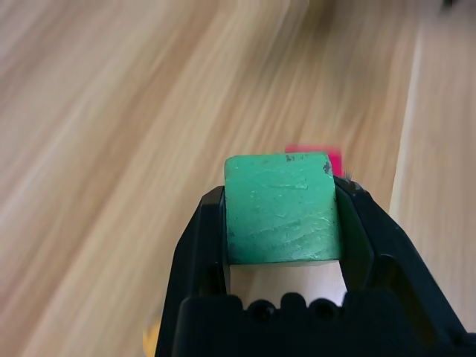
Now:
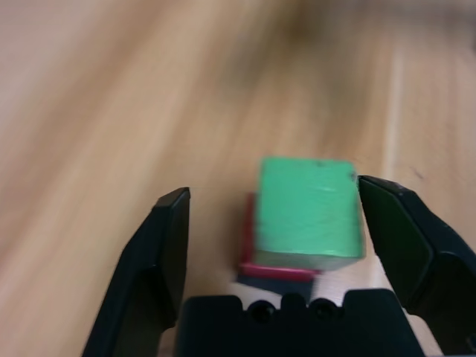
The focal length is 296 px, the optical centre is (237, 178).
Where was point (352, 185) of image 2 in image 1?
moved
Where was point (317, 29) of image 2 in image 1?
[342, 23]
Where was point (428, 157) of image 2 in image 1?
[443, 124]
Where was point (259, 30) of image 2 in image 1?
[291, 28]
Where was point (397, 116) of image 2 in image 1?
[415, 91]
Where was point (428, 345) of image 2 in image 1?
[436, 274]
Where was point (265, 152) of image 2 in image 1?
[297, 126]
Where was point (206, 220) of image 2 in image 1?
hidden
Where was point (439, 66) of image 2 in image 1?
[458, 45]
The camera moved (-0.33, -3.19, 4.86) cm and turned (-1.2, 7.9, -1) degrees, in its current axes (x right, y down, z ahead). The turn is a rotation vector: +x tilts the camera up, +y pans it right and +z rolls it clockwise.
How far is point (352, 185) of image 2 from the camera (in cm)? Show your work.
Same point in image 1: it moved, so can't triangulate
Depth ≈ 12.1 cm
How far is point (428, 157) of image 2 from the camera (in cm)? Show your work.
Same point in image 1: (443, 124)
Lens distortion: small
With the camera's turn undone = (443, 124) rotated by (1.2, -7.9, 1) degrees = (389, 125)
Disparity in x = 389 - 428 = -39 px
Pixels from centre = 389 - 237 = 152 px
Depth = (focal length · move right - pixels from centre · move ahead) / disparity = (296 · (-0.33) - 152 · 4.86) / (-39) = (-97.68 - 738.72) / (-39) = -836.4 / (-39) = 21.4 cm
